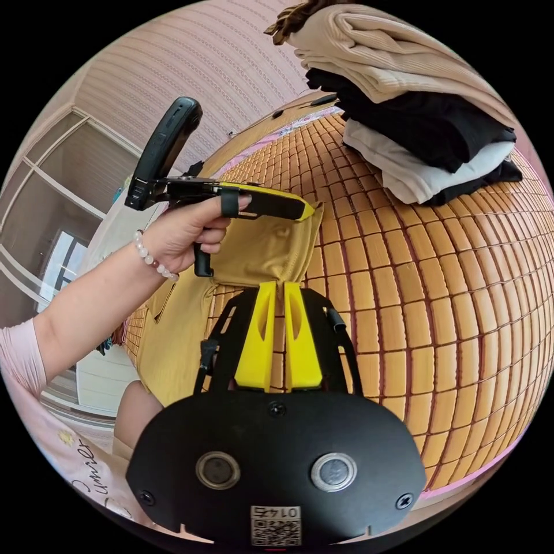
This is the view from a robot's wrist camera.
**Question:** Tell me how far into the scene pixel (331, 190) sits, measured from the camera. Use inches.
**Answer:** 8.6

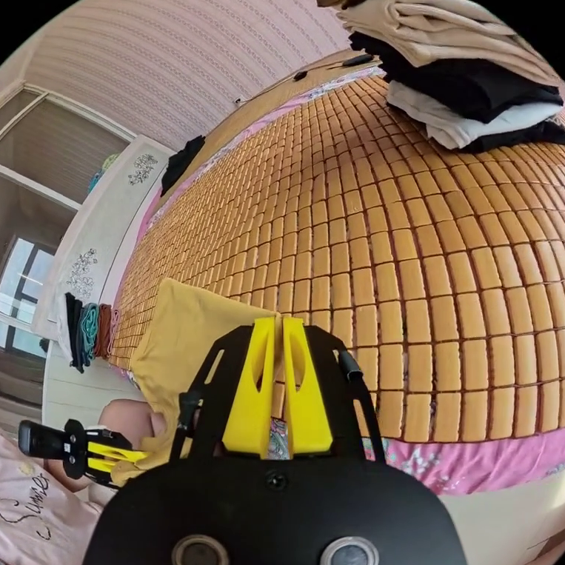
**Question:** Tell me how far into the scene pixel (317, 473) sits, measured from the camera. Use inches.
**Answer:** 1.5

